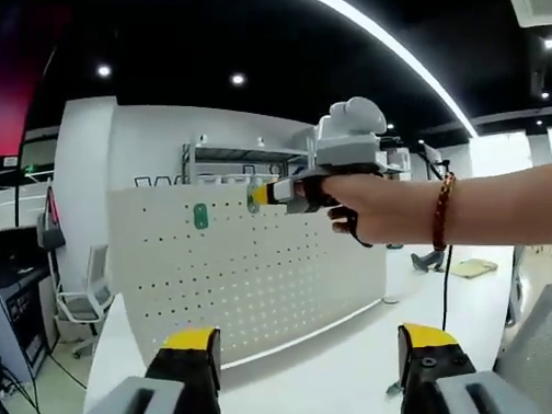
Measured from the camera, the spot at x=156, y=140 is 2.5 m away.
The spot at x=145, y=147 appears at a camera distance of 2.5 m.
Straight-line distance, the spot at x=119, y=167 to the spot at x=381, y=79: 3.8 m.
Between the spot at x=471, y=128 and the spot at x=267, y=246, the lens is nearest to the spot at x=267, y=246.
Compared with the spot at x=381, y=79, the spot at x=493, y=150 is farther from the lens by 0.6 m.
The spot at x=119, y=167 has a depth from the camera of 2.3 m.
